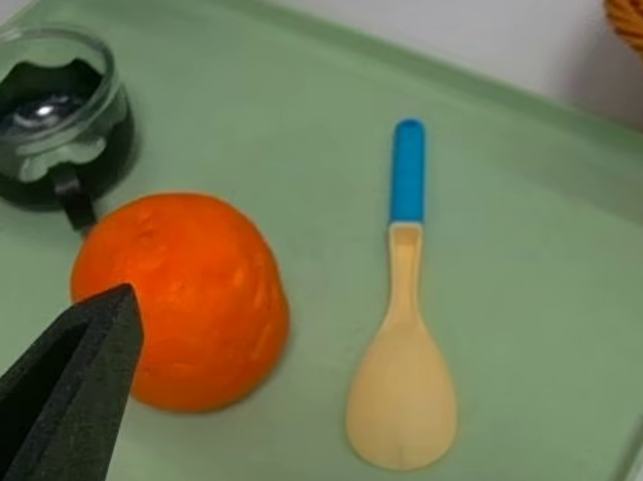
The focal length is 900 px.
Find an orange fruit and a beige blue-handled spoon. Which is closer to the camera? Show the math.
Orange fruit: pixel (177, 246), depth ≈ 29.3 cm
Beige blue-handled spoon: pixel (404, 395), depth ≈ 33.1 cm
Comparison: 29.3 < 33.1
Closer: orange fruit
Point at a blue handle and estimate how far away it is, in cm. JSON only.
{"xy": [411, 133], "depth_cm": 41.1}
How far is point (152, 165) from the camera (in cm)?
41.7
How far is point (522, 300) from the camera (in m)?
0.37
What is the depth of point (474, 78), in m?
0.43
